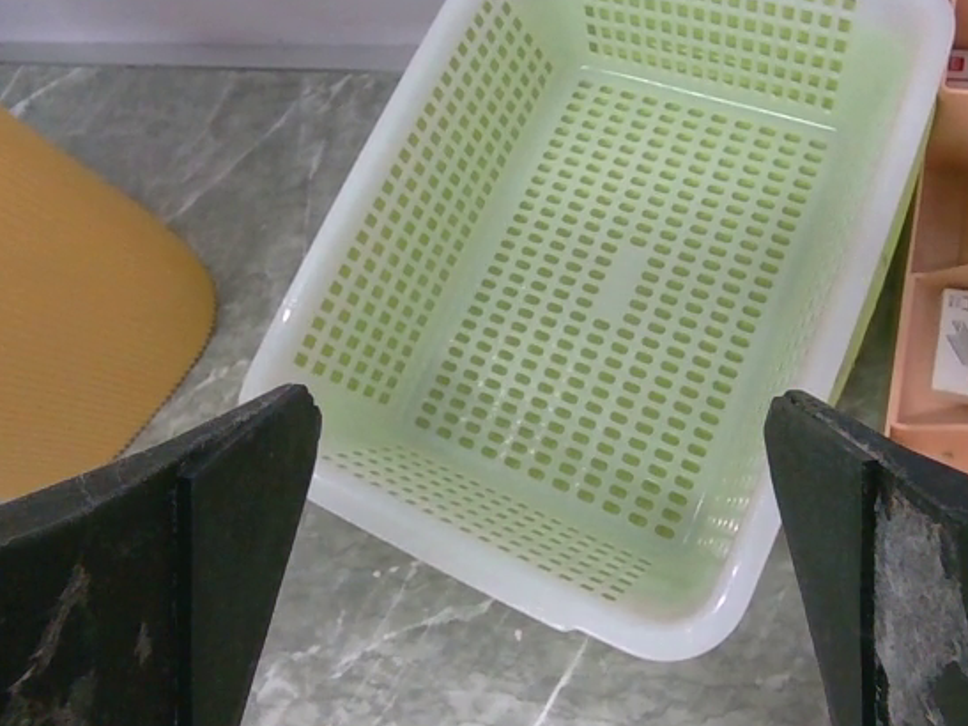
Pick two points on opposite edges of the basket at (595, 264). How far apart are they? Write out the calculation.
Actual span ≈ 26.8 cm
Edges: (368, 143), (851, 351)
Span in pixels = √((851 - 368)² + (351 - 143)²) = 526 px
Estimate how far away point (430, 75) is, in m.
0.427
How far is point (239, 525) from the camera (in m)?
0.114
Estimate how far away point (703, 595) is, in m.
0.318
